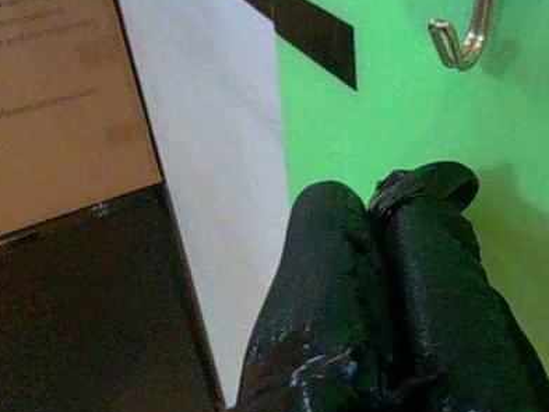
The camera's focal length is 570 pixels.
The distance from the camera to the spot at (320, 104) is 0.18 meters.
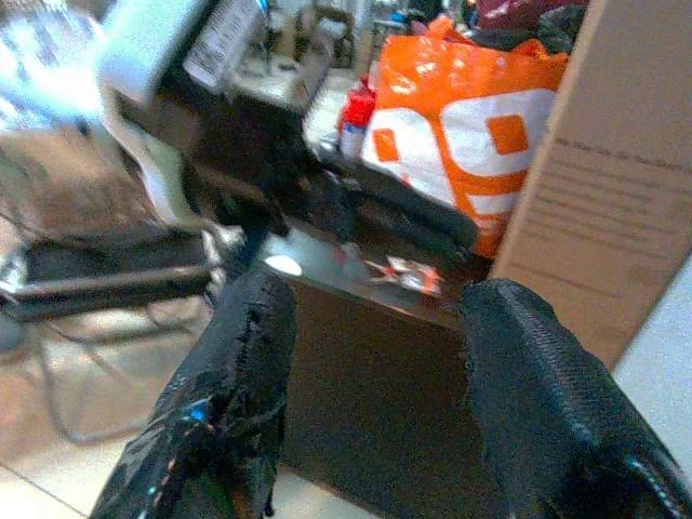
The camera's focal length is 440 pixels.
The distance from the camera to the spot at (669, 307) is 0.46 meters.
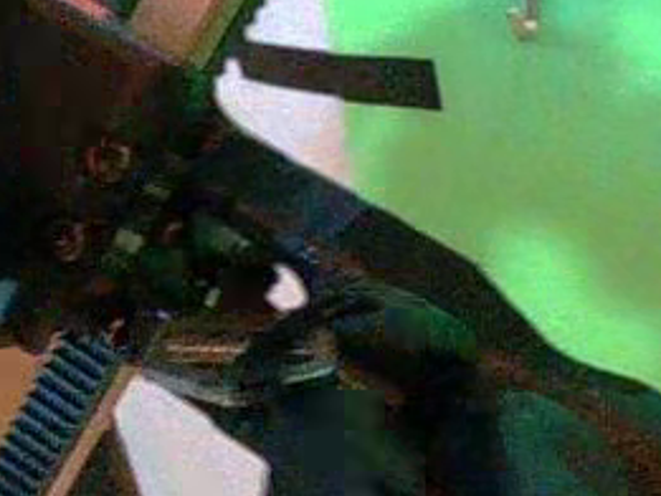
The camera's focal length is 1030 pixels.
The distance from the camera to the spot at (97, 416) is 0.16 meters.
